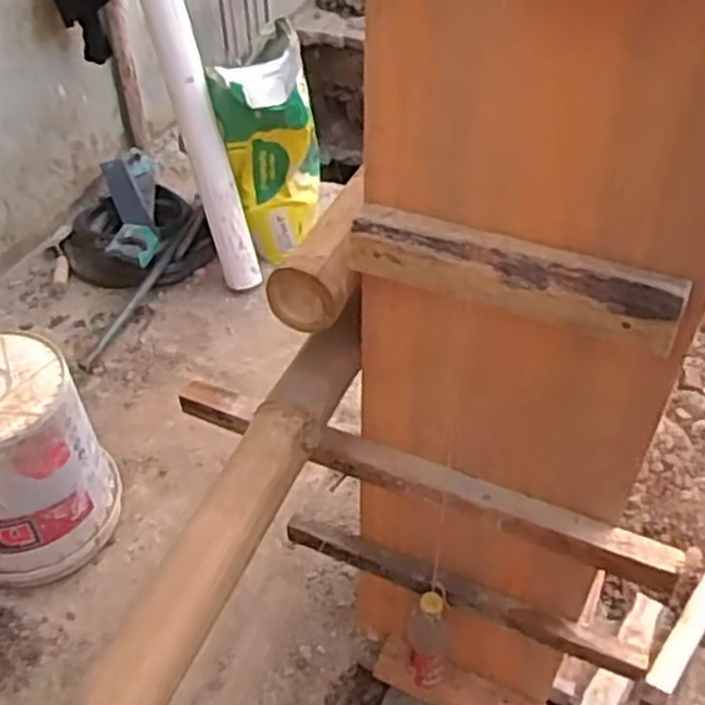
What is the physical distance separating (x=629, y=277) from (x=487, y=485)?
1.094 ft

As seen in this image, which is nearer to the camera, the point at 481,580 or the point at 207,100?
the point at 481,580

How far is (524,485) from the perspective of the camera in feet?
2.938

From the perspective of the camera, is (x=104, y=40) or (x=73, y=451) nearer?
(x=73, y=451)

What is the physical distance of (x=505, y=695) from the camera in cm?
121.2

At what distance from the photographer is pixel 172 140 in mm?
2503

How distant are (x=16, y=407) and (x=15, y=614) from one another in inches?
16.43

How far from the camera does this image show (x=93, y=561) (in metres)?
1.509

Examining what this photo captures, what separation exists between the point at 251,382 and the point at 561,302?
1.162 metres

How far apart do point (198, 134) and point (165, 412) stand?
64.5 cm

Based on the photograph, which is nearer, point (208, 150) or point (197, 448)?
point (197, 448)

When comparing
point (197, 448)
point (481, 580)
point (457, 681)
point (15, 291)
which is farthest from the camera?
point (15, 291)

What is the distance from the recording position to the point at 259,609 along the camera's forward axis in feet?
4.700

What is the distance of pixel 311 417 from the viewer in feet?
2.619

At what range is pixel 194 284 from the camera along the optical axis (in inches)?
79.71

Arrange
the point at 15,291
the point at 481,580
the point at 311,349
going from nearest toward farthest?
the point at 311,349 < the point at 481,580 < the point at 15,291

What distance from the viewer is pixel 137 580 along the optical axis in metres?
1.495

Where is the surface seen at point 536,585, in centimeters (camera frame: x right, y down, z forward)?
(23.6, 29.9, 105.3)

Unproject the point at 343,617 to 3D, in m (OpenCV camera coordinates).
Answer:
(-0.016, 0.462, 1.419)

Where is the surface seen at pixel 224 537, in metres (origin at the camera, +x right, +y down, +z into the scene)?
(-0.112, 0.163, 0.710)

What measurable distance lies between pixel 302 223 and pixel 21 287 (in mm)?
745

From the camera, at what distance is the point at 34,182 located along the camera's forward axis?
7.016 ft

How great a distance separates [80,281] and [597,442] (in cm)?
155.3
